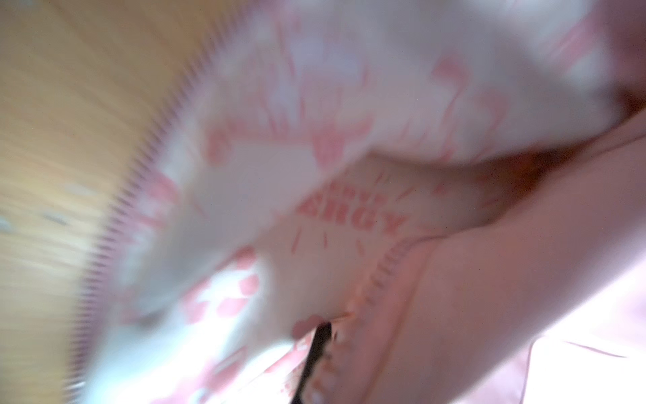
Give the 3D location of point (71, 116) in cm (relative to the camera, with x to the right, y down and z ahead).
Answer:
(-8.1, -2.6, 7.0)

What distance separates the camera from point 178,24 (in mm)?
73

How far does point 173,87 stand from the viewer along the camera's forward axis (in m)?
0.08

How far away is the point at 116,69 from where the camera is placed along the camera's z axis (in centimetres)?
7.1

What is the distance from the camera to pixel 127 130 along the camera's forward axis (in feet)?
0.25

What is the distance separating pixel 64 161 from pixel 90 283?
0.151 ft

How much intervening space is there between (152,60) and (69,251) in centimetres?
7.1

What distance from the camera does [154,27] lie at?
0.232ft

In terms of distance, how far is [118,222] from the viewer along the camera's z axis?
3.39 inches

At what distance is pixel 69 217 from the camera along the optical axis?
0.08m

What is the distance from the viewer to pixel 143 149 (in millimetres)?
81

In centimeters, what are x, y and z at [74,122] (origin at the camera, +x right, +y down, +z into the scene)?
(-8.1, -2.5, 7.1)

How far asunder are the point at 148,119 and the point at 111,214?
3.7 cm

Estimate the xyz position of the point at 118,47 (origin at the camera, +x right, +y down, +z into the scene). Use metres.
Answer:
(-0.065, -0.045, 0.069)

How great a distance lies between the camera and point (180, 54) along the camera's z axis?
0.249ft

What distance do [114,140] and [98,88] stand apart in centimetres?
1.5
